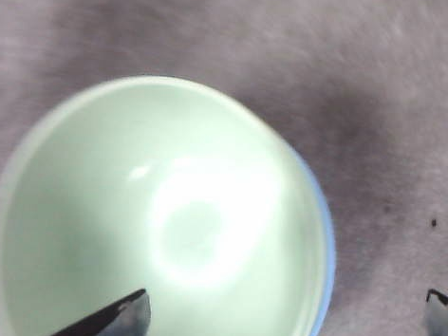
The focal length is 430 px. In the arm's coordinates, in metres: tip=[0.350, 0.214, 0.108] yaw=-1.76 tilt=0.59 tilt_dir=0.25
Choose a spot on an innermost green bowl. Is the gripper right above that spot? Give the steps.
Innermost green bowl: at (151, 185)
Where the gripper would land: (314, 297)
Offset right in the picture ≈ -0.097 m
Offset up in the picture ≈ 0.058 m
Picture right, in the arm's axes = (cos(yaw), sin(yaw)) = (cos(-1.76), sin(-1.76)) = (-0.188, -0.982)
Picture up, in the arm's axes = (-sin(yaw), cos(yaw)) = (0.982, -0.188)
Move = offset right × picture right + offset up × picture up = -0.097 × (-0.188, -0.982) + 0.058 × (0.982, -0.188) = (0.075, 0.084) m
Target = tip + move = (0.350, 0.214) + (0.075, 0.084) = (0.425, 0.298) m
Length of the move = √(0.075² + 0.084²) = 0.113 m
Lined up (within 0.02 m)? 0.113 ≥ 0.02, so no
